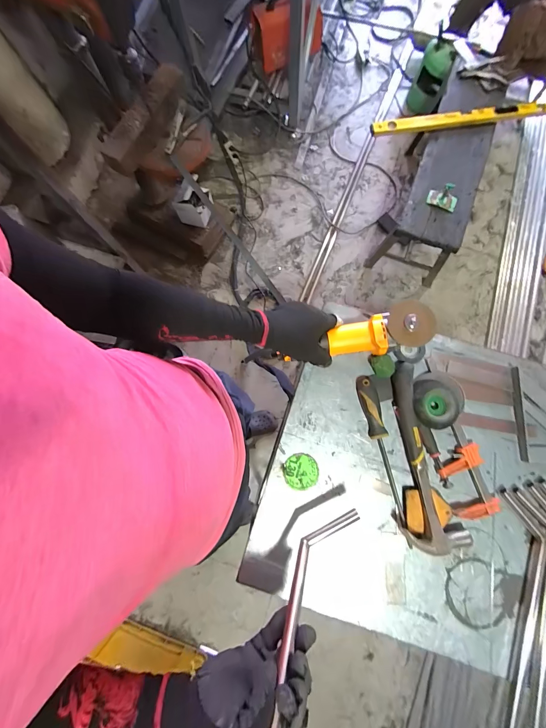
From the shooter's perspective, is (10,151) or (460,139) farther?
(460,139)

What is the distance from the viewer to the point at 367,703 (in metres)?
1.26

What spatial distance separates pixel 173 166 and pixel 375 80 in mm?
1607

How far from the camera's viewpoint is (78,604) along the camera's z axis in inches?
8.10

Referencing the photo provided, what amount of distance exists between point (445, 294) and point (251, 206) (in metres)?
1.17

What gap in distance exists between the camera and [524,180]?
5.469 ft

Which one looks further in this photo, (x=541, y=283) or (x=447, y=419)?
(x=541, y=283)

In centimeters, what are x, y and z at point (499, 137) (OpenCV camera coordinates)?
(138.0, -137.4, 171.5)

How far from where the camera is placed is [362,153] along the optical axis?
5.654 ft

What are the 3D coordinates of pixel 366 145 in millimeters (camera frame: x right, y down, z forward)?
(566, -1309, 1724)

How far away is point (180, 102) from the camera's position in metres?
1.01

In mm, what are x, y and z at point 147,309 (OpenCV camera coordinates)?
(-173, -78, 422)

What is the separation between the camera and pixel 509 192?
164.6cm

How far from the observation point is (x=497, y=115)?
120.4cm

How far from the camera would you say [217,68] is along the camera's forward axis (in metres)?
1.76

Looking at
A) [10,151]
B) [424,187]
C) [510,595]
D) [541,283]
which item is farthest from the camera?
[541,283]

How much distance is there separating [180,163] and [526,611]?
1.59 metres

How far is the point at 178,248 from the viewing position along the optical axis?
1623mm

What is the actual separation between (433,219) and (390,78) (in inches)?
55.88

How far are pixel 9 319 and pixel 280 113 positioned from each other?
2020 millimetres

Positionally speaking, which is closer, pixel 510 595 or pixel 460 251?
pixel 510 595

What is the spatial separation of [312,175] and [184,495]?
188.9 centimetres

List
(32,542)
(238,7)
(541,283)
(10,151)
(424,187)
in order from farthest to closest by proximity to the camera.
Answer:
(238,7), (541,283), (424,187), (10,151), (32,542)
